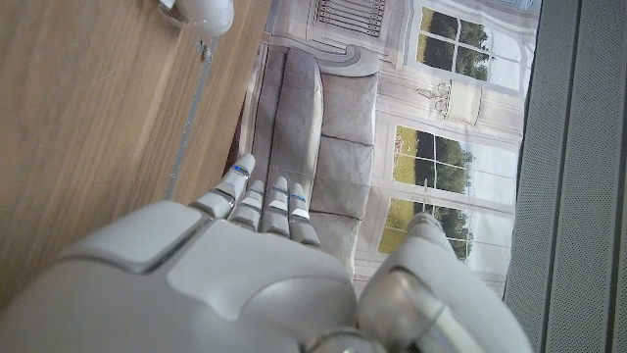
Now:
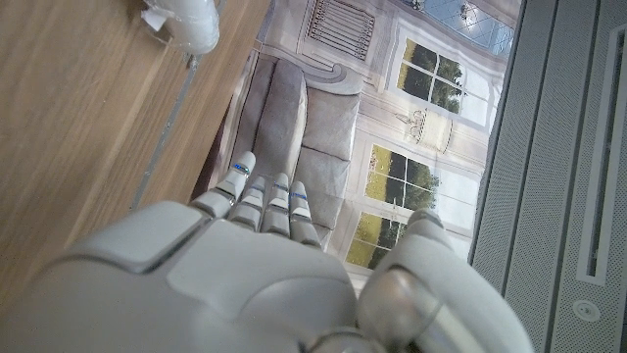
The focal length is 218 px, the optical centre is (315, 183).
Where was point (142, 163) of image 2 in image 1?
[167, 165]
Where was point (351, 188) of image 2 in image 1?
[377, 174]
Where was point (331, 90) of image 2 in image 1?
[346, 74]
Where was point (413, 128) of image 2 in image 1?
[439, 103]
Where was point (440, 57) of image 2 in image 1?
[461, 21]
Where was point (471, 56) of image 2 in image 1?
[496, 15]
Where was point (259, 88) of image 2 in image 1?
[272, 82]
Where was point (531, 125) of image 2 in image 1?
[567, 85]
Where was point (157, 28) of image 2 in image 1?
[169, 6]
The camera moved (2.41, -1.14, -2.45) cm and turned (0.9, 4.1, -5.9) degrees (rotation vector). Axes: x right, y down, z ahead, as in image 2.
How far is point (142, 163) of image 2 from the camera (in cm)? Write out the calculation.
Same point in image 1: (167, 165)
Lens distortion: small
Corrected for the turn = (167, 165) rotated by (-0.9, -4.1, 5.9) degrees = (146, 151)
Shift in y = 151 - 163 = -12 px
Pixels from centre = 151 - 183 = -32 px
Depth = (focal length · move down - pixels from centre · move ahead) / shift = (218 · (-1.14) - (-32) · (-2.45)) / (-12) = (-248.52 - 78.4) / (-12) = -326.92 / (-12) = 27.2 cm
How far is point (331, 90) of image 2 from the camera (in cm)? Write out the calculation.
Same point in image 1: (346, 74)
Lens distortion: small, but non-square pixels can throw off triangulation
Depth by eye ≈ 64.3 cm
